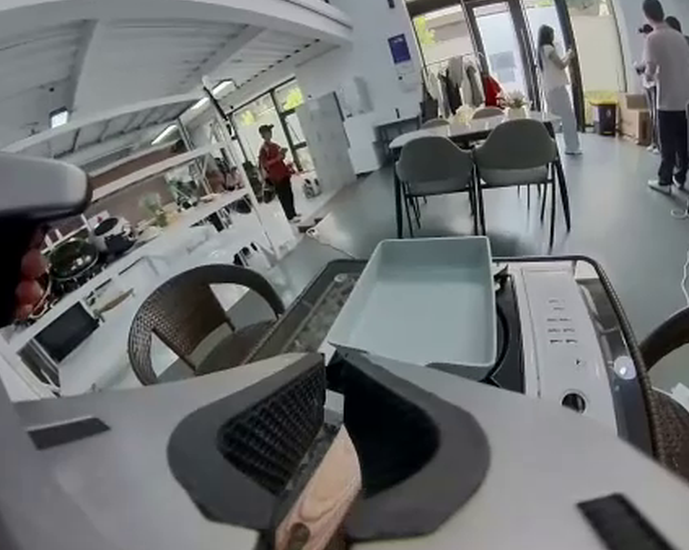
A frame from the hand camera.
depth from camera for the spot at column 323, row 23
2.37 m
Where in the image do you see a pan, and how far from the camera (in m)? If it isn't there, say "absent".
column 434, row 296, 0.31 m
